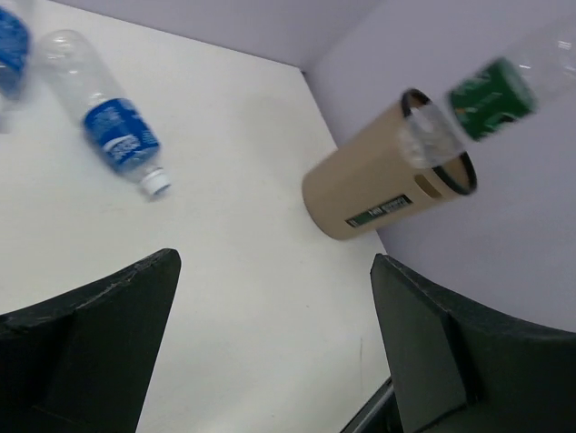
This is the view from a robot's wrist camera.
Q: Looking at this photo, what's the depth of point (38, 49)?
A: About 43.6 centimeters
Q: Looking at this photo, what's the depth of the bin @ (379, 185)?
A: About 56.5 centimeters
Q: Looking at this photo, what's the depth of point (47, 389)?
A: About 7.0 centimeters
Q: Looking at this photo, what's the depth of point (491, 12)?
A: About 65.6 centimeters
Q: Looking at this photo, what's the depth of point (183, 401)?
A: About 38.4 centimeters
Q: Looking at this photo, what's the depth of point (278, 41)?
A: About 75.9 centimeters
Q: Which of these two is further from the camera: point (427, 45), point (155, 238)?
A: Point (427, 45)
